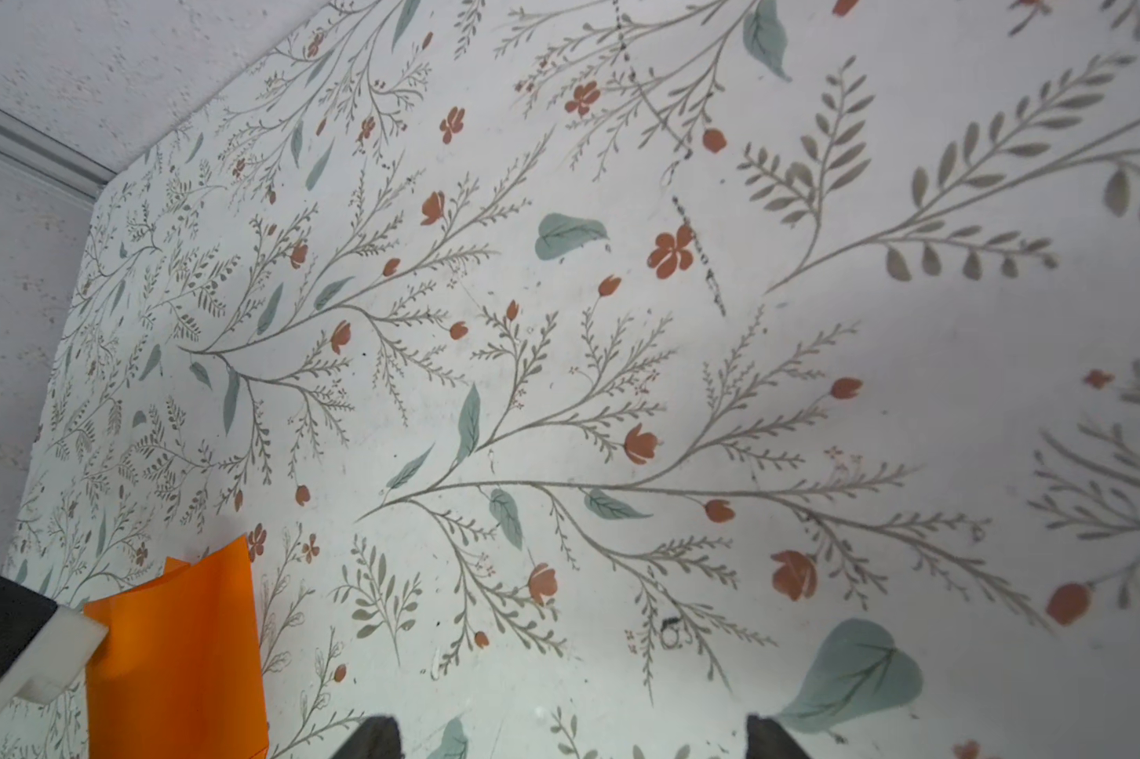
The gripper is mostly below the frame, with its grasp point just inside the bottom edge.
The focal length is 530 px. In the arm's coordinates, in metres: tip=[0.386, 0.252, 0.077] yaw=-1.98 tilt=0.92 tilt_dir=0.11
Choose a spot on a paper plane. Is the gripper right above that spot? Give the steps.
Paper plane: at (173, 684)
Going straight down, the gripper lands at: (688, 703)
Error right in the picture ≈ -0.231 m
Error up in the picture ≈ -0.004 m
Picture right, in the arm's axes = (cos(yaw), sin(yaw)) = (cos(-1.98), sin(-1.98)) = (-0.398, -0.917)
Picture up, in the arm's axes = (-sin(yaw), cos(yaw)) = (0.917, -0.398)
Move = error right × picture right + error up × picture up = -0.231 × (-0.398, -0.917) + (-0.004) × (0.917, -0.398) = (0.088, 0.213) m
New position = tip + move = (0.386, 0.252) + (0.088, 0.213) = (0.474, 0.465) m
Length of the move = √(0.088² + 0.213²) = 0.230 m
Lined up (within 0.02 m)? 0.230 ≥ 0.02, so no
